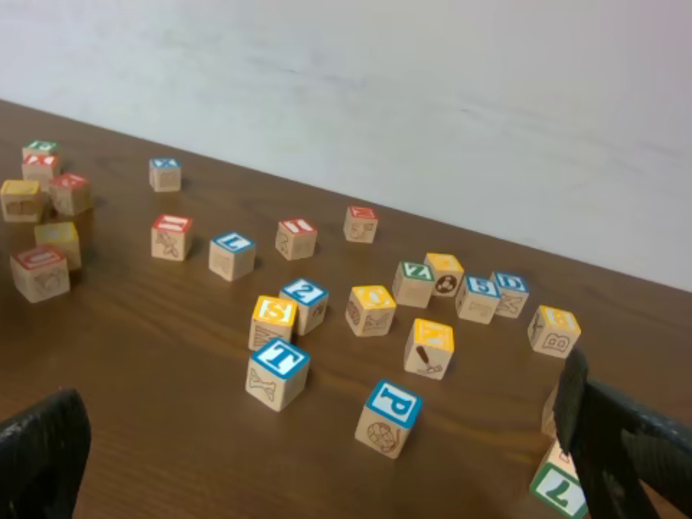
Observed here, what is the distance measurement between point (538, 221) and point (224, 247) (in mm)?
401

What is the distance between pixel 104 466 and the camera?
0.248 metres

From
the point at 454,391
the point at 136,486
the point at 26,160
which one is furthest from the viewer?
the point at 26,160

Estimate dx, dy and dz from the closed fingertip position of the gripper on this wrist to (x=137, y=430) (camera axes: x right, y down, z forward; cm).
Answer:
(-11.8, 6.7, 17.6)

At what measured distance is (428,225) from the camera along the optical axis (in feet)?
1.998

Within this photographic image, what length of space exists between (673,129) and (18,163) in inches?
29.17

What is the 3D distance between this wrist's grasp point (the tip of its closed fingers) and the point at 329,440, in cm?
21.6

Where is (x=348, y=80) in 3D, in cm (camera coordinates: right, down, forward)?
(0.2, -21.9, 57.0)

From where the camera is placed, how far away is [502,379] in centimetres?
38.2

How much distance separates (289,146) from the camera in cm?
62.4

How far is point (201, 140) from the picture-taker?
649mm

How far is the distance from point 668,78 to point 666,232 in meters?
0.179

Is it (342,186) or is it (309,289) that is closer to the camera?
(309,289)

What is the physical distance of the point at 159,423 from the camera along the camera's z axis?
277mm

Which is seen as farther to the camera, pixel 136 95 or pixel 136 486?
pixel 136 95

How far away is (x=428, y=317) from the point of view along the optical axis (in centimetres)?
43.1

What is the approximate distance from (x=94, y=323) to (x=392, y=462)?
0.764 ft

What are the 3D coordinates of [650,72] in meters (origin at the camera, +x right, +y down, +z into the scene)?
(0.319, -0.196, 0.504)

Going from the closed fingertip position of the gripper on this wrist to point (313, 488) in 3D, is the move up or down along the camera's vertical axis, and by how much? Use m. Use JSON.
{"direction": "down", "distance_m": 0.096}

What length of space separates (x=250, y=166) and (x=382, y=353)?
379 millimetres

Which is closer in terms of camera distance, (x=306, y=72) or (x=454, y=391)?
(x=454, y=391)

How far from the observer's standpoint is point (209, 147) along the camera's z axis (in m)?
0.651

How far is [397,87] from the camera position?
0.561 metres

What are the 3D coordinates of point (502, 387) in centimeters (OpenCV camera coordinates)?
(12.3, 10.1, 37.5)

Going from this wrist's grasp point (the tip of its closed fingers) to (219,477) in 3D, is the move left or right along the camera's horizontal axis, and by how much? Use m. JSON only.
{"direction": "left", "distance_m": 0.065}

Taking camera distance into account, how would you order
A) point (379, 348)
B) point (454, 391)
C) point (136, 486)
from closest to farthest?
point (136, 486), point (454, 391), point (379, 348)

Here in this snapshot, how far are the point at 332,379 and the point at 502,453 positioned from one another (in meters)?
0.124
